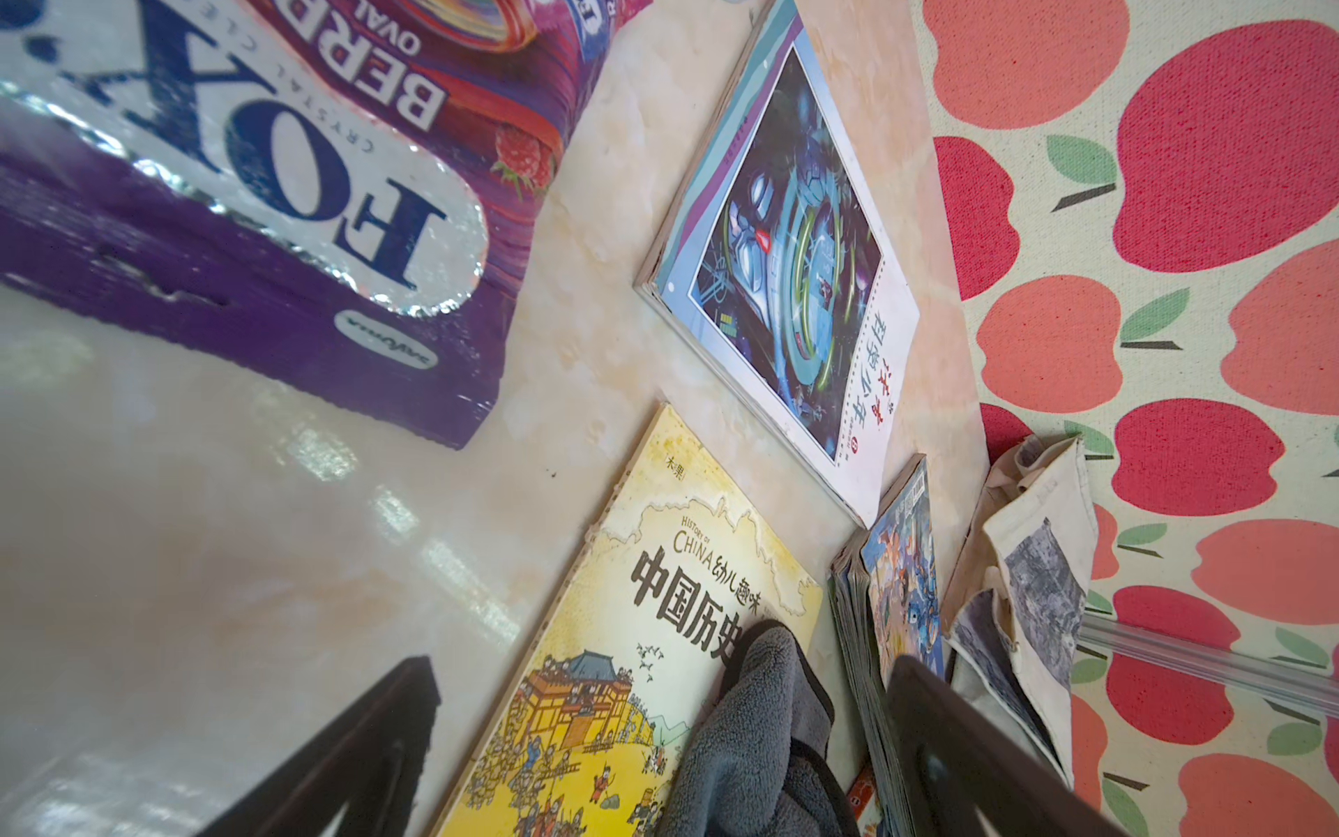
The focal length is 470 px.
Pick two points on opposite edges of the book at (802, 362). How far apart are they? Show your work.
Real size ~ 26.4 cm
Edges: (710, 128), (868, 526)
Apparent size = sqrt((868 - 710)**2 + (526 - 128)**2) = 428 px
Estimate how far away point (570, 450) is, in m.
0.170
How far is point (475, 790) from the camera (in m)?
0.145
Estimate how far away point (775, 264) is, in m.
0.253
